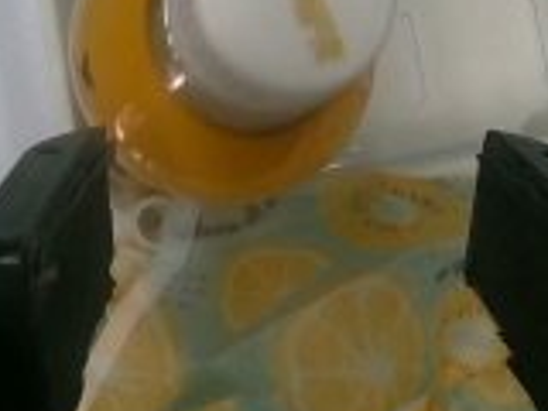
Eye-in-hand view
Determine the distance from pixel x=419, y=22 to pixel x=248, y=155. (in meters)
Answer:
They're about 0.178 m apart.
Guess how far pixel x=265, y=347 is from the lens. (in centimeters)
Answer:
Close to 19.0 cm.
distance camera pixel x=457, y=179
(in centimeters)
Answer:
Close to 24.9 cm.
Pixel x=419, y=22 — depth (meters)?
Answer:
It's 0.284 m away.
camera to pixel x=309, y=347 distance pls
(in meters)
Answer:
Estimated at 0.191 m.
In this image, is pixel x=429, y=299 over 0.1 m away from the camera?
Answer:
yes
